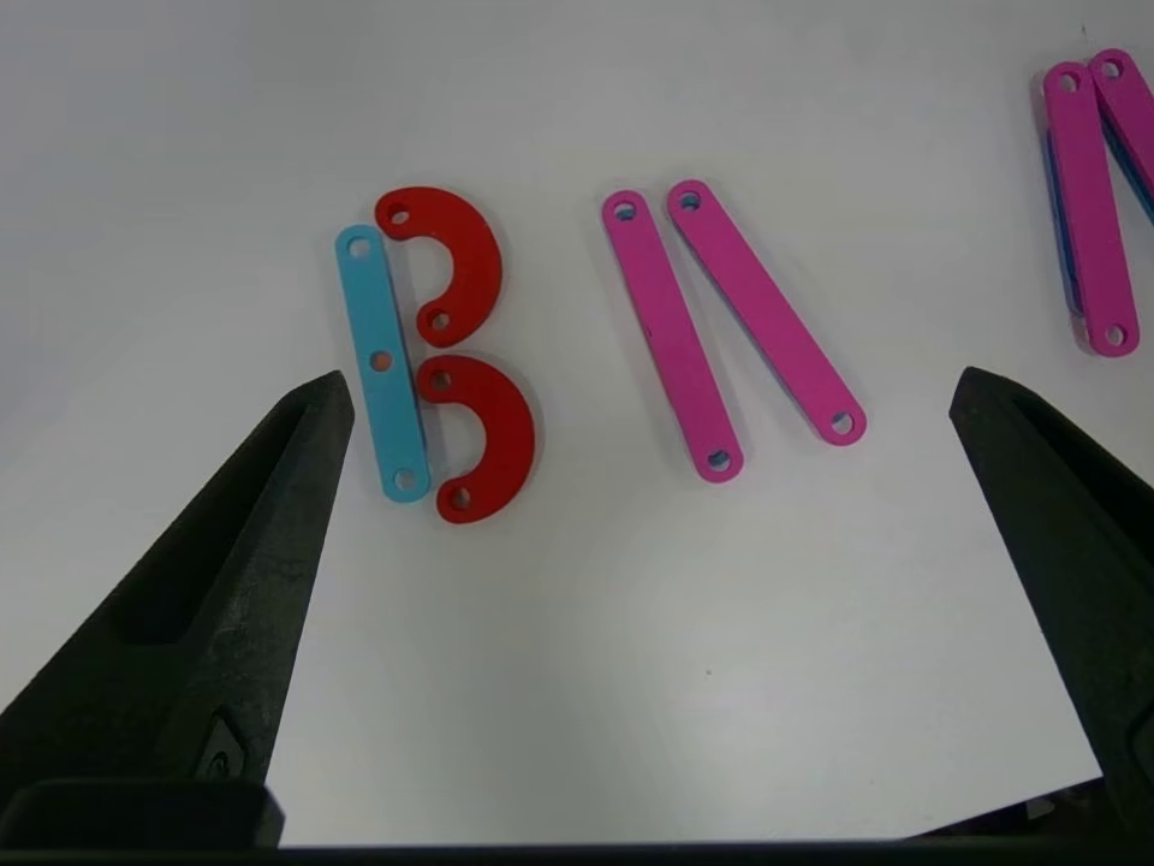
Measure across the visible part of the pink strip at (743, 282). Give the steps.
Real size ≈ 13.2 cm
Edges: (676, 185), (854, 442)
Size in pixels = √((854 - 676)² + (442 - 185)²) = 313 px
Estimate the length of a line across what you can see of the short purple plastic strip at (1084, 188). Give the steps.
Real size ≈ 13.1 cm
Edges: (1061, 64), (1116, 356)
Size in pixels = √((1116 - 1061)² + (356 - 64)²) = 297 px
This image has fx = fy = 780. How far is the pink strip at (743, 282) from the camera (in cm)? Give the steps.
Depth = focal length · real size / size in pixels = 780 · 13.2 / 313 = 32.9 cm
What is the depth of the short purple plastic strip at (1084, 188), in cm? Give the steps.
Depth = focal length · real size / size in pixels = 780 · 13.1 / 297 = 34.4 cm
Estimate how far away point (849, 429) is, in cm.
31.9
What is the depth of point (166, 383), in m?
0.339
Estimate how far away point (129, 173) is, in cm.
35.3
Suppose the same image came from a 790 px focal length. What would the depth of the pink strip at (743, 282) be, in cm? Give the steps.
Depth = focal length · real size / size in pixels = 790 · 13.2 / 313 = 33.3 cm
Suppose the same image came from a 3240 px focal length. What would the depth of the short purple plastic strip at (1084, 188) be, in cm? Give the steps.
Depth = focal length · real size / size in pixels = 3240 · 13.1 / 297 = 142.9 cm
